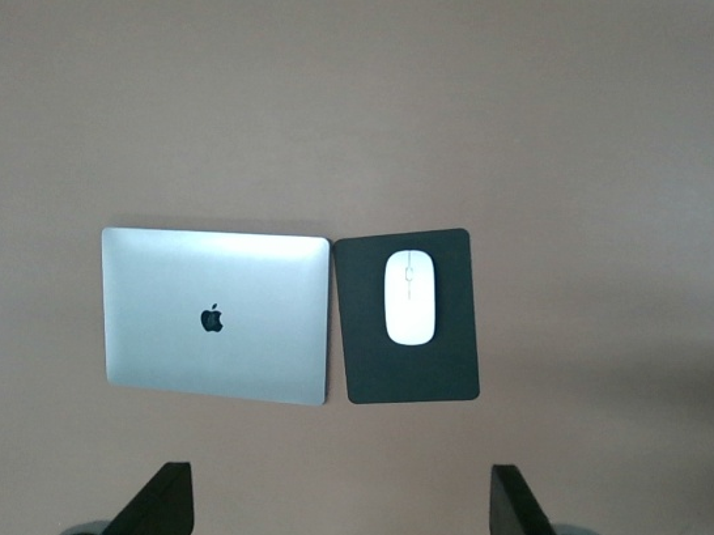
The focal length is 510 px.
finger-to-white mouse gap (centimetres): 43.9
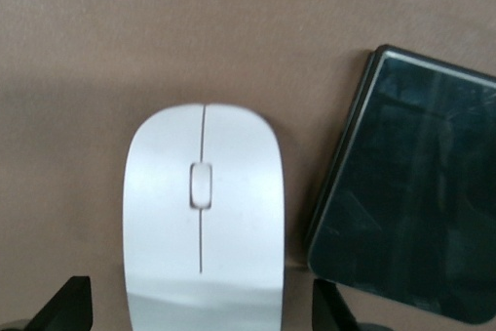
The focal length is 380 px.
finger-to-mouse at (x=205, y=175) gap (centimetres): 7.1
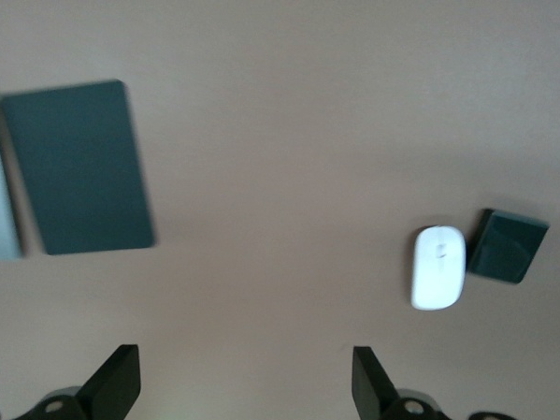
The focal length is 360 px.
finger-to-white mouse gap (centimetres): 34.9
